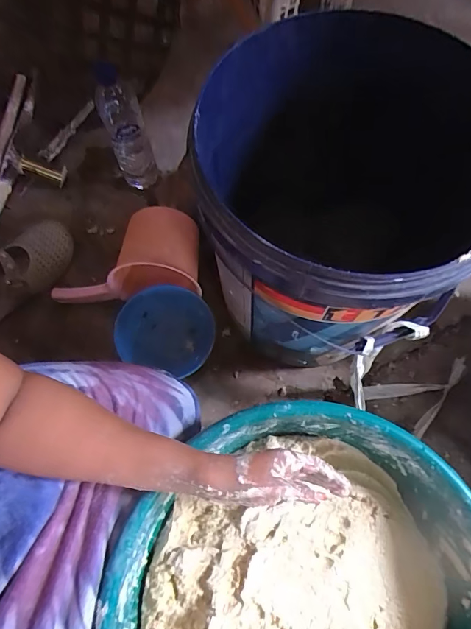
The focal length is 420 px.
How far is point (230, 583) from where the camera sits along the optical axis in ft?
1.598

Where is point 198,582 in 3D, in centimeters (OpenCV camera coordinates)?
(-4.4, 31.8, 49.7)

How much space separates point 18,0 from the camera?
75.2 centimetres

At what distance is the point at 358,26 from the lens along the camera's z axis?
431 mm

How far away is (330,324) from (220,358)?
0.911 ft

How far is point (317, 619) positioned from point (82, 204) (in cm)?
77.4

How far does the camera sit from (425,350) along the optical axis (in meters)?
0.699

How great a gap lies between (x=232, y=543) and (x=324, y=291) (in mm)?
355

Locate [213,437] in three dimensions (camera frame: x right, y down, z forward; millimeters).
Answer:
(-26, 143, 487)

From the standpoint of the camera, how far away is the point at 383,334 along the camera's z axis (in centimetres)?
49.6

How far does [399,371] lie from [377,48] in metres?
0.469

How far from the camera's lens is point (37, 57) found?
799 millimetres

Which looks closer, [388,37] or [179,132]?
[388,37]

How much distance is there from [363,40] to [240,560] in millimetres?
602

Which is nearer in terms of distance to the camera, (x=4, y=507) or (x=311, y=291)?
(x=311, y=291)

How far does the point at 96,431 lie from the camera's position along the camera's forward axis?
0.420 metres

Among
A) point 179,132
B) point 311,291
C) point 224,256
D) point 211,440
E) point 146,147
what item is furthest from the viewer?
point 179,132

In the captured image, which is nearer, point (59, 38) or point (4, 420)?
point (4, 420)

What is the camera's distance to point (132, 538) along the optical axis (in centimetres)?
45.0

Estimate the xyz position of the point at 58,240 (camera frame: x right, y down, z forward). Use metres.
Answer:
(-0.312, -0.130, 0.735)

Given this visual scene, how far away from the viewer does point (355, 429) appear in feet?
1.690

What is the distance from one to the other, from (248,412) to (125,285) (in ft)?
0.985

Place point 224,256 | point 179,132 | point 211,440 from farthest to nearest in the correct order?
point 179,132, point 211,440, point 224,256
